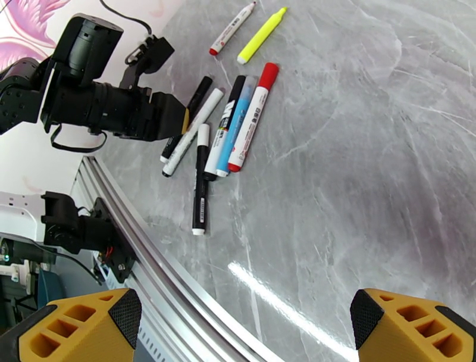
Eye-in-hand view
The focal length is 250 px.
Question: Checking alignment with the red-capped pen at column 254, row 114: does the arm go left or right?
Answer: Right

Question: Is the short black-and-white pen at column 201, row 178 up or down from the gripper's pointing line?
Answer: Down

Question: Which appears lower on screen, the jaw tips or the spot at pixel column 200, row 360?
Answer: The spot at pixel column 200, row 360

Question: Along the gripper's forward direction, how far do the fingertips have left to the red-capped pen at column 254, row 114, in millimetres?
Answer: ~233 mm

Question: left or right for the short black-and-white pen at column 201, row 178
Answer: Left

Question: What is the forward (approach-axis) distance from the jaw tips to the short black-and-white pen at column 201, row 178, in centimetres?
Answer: ~22 cm

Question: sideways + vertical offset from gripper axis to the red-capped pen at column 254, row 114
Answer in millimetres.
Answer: Right 11 mm, then up 24 mm

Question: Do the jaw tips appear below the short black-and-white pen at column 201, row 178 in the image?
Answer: Yes

